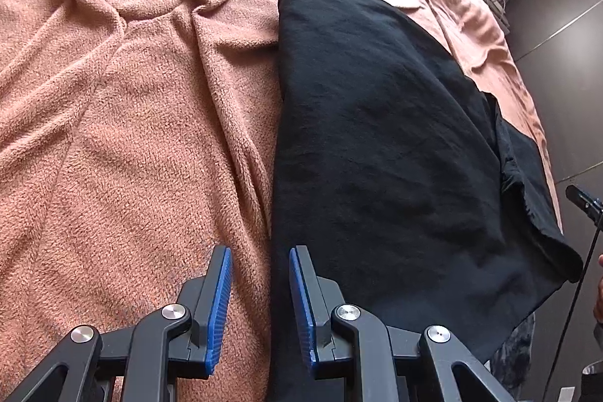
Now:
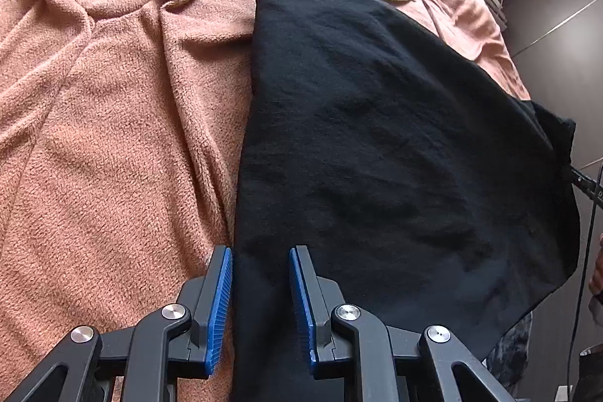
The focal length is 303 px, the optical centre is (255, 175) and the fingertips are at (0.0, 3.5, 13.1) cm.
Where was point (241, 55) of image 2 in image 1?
[270, 61]
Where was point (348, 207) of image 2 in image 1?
[372, 203]
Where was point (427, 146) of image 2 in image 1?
[442, 146]
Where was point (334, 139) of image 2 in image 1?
[359, 139]
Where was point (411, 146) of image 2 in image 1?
[427, 146]
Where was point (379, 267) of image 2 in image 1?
[399, 262]
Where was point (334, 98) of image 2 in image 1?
[357, 100]
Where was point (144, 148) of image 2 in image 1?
[184, 148]
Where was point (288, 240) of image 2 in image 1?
[320, 236]
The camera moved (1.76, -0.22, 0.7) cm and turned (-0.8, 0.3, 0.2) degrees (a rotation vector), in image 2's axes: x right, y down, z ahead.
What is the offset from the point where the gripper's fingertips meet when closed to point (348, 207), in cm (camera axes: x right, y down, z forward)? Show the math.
In image 1: (372, 203)
Lens distortion: too large to triangulate
Estimated depth ≈ 13.9 cm
Right of the camera = (x - centre x) * depth / focal length = (348 - 255) * 13.9 / 303 = 4.3 cm
Down from the camera = (y - centre y) * depth / focal length = (207 - 175) * 13.9 / 303 = 1.5 cm
Offset = (right, down, depth) - fingertips = (4.3, 1.5, 13.9) - (0.0, 3.5, 13.1) = (4.3, -2.0, 0.8) cm
Between the fingers? maybe
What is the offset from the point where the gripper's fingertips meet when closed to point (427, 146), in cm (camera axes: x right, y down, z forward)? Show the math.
In image 1: (442, 146)
Lens distortion: too large to triangulate
Estimated depth ≈ 16.4 cm
Right of the camera ≈ 10.6 cm
Down from the camera ≈ -1.8 cm
Offset = (right, down, depth) - fingertips = (10.6, -1.8, 16.4) - (0.0, 3.5, 13.1) = (10.6, -5.3, 3.3) cm
Between the fingers? no
